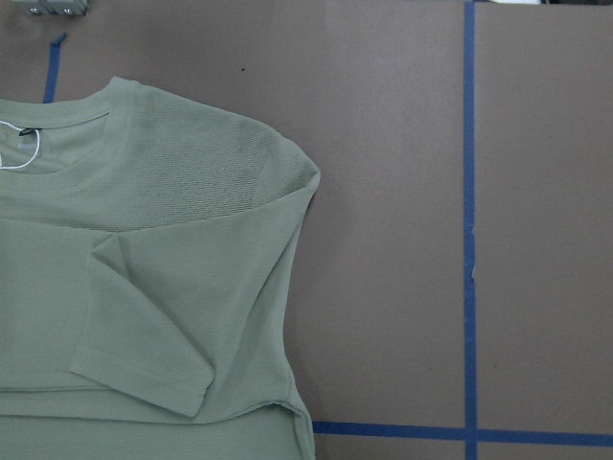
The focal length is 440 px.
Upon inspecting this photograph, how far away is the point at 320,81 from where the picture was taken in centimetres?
42.2

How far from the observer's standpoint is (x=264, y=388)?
36.7 centimetres

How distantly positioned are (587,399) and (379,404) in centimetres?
17.5

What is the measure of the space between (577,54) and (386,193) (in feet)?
0.751

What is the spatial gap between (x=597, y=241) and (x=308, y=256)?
25.6cm

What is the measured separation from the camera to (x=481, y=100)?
41.5cm

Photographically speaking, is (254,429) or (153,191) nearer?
(254,429)

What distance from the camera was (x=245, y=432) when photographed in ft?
1.221

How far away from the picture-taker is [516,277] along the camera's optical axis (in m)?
0.389

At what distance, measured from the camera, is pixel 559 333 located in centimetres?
38.0

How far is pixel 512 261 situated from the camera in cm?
39.1

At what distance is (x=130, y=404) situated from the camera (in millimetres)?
375

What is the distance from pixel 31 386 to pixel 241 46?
1.182 ft

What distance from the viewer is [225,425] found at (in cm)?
37.4

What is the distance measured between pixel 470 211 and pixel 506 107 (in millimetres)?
106

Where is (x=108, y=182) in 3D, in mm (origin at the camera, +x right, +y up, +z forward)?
(-184, 43, 410)

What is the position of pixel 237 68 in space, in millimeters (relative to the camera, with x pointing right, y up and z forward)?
(-68, 154, 425)

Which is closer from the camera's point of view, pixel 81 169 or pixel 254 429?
pixel 254 429

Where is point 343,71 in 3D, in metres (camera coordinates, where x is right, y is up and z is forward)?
(0.034, 0.150, 0.423)

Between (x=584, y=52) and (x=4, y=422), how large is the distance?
62.3 cm

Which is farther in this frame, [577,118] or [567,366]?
[577,118]
